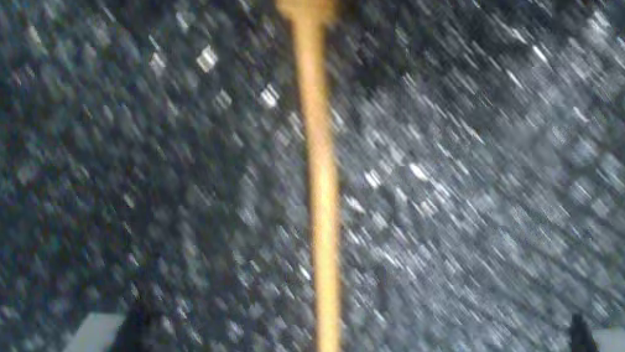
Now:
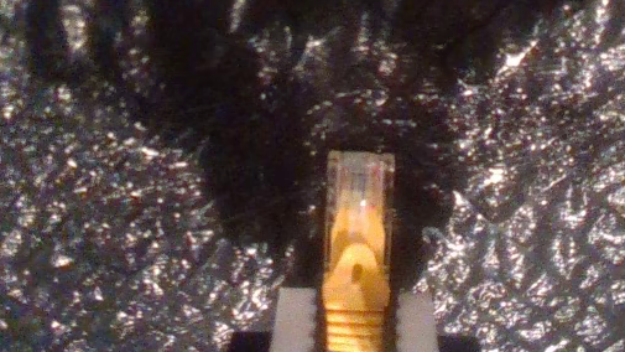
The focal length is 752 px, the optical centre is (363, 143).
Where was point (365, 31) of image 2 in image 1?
out of view
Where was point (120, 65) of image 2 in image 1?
out of view
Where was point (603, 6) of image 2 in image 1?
out of view
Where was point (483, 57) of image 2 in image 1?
out of view
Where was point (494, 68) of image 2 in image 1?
out of view
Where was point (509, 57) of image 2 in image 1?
out of view
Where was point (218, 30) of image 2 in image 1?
out of view
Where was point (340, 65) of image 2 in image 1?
out of view
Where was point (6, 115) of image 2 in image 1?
out of view
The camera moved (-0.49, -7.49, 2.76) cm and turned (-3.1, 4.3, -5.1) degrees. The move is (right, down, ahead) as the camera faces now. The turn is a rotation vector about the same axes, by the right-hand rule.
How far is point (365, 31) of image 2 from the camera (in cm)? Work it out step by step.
Match in image 1: out of view, so can't triangulate
Estimated depth ≈ 12.5 cm
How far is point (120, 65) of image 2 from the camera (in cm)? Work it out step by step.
Match in image 1: out of view, so can't triangulate
Estimated depth ≈ 12.3 cm
